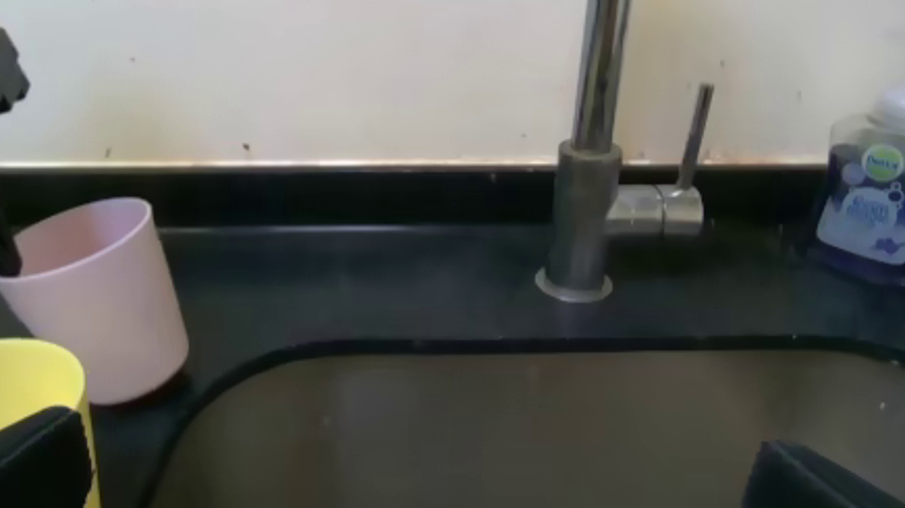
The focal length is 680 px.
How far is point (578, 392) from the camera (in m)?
0.400
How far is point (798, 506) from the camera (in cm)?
8.4
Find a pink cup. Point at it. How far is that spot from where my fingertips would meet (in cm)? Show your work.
Where the fingertips would meet: at (419, 463), depth ≈ 9.7 cm
Pink cup: at (94, 299), depth ≈ 29.2 cm
Forward = object depth - fingertip depth = 29.2 - 9.7 = 19.5 cm
Right of the fingertips ≈ -13.9 cm
Down from the fingertips ≈ -0.1 cm
Total distance = √(forward² + right² + down²) = √(19.5² + (-13.9)² + (-0.1)²) = 23.9 cm
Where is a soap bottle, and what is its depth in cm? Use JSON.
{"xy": [891, 183], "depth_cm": 42.6}
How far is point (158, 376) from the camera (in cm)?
32.7
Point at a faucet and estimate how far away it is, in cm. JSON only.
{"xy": [607, 71], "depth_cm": 37.7}
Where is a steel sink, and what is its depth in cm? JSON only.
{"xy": [588, 444], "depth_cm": 41.6}
